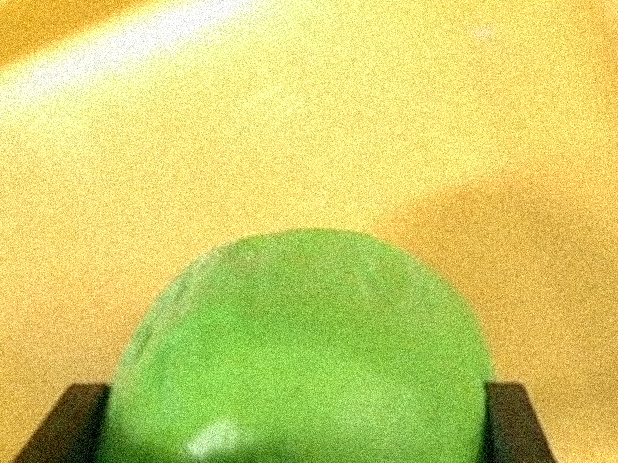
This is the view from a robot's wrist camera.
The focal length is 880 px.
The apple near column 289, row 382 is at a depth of one hundred twenty-nine millimetres.
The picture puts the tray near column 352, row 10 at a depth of two hundred twenty-four millimetres.
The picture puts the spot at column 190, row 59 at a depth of two hundred thirty-seven millimetres.
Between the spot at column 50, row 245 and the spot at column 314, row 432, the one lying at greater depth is the spot at column 50, row 245.
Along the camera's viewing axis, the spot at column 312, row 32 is two hundred twenty-eight millimetres out.
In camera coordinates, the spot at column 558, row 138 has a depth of two hundred twenty millimetres.
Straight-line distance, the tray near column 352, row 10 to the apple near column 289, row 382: one hundred twenty-five millimetres.
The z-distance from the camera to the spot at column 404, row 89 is two hundred twenty-six millimetres.
